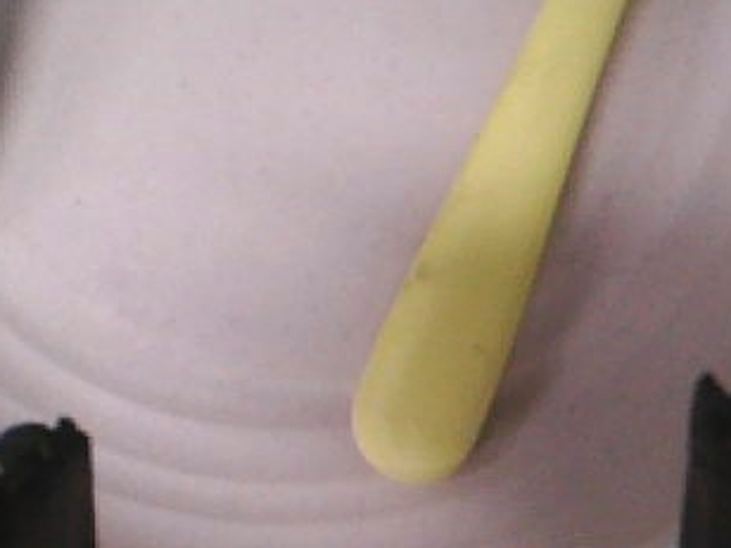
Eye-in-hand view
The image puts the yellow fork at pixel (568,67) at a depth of 201 mm.
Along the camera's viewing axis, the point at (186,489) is 216 mm out.
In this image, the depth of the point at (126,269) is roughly 218 mm.
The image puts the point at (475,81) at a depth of 210 mm.
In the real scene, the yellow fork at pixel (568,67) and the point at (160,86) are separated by 75 mm, point to point.
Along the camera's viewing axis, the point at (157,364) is 218 mm out.
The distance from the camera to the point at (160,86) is 215 mm.
